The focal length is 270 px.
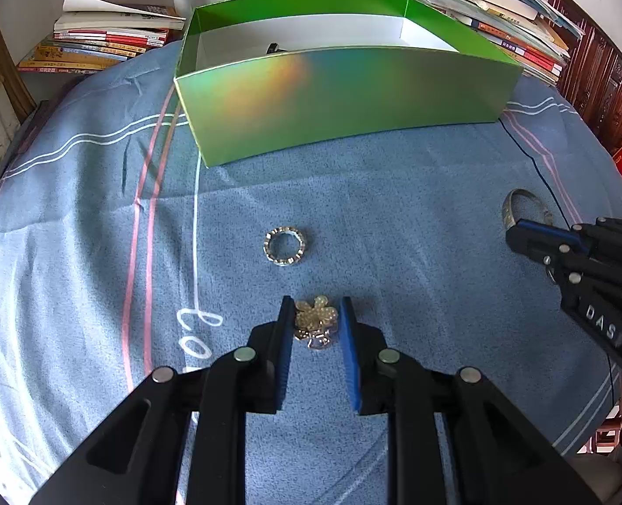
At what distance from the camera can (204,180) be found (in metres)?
0.165

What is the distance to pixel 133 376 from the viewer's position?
110 mm

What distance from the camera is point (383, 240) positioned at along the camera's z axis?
148 mm

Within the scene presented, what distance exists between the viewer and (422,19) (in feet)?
0.718

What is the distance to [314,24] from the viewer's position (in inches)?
9.41

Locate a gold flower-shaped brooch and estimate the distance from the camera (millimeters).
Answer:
[316, 320], 120 millimeters

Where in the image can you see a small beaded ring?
(284, 246)

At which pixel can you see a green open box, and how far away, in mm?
(341, 107), 152 mm

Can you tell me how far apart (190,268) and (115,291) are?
54mm

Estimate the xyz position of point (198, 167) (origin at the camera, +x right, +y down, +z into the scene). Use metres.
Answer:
(-0.079, -0.059, 0.170)

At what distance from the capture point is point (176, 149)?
178 millimetres

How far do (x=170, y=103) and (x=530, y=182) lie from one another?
0.338m

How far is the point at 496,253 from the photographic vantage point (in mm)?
143

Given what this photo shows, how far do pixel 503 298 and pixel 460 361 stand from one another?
0.050 metres

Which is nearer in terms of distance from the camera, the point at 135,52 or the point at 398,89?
the point at 398,89

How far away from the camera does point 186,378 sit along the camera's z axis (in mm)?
70

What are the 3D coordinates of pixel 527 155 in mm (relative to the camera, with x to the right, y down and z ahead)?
(209, -90, 184)

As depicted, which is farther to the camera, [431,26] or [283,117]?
[431,26]

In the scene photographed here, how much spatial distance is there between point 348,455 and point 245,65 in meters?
0.195

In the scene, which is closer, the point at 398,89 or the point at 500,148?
the point at 398,89
